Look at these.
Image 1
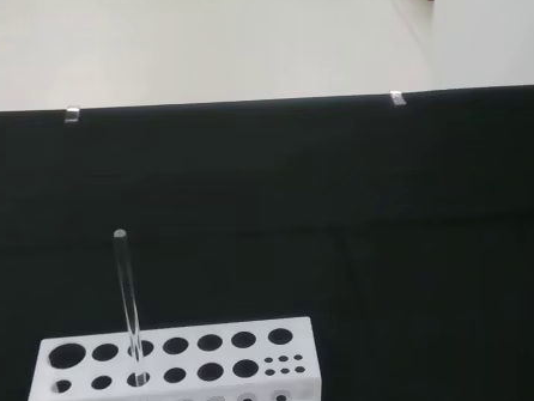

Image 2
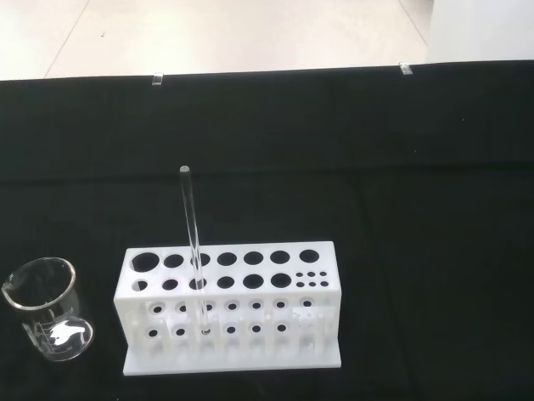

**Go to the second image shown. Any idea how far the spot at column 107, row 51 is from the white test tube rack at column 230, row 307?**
224.5 cm.

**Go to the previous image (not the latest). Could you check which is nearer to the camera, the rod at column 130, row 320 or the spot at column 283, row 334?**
The rod at column 130, row 320.

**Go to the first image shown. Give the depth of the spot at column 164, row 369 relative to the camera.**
59.3 cm.

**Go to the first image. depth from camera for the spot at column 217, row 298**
79.4 cm.

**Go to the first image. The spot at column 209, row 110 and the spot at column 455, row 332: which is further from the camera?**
The spot at column 209, row 110.

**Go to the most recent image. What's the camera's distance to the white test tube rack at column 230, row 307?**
55.0 cm.

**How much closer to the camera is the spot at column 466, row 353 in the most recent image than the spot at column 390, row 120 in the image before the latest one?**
55.4 cm.

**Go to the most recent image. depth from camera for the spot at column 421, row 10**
282.2 cm.

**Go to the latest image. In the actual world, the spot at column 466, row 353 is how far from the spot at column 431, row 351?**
3.7 cm.

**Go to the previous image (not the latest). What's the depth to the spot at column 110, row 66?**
263.8 cm.

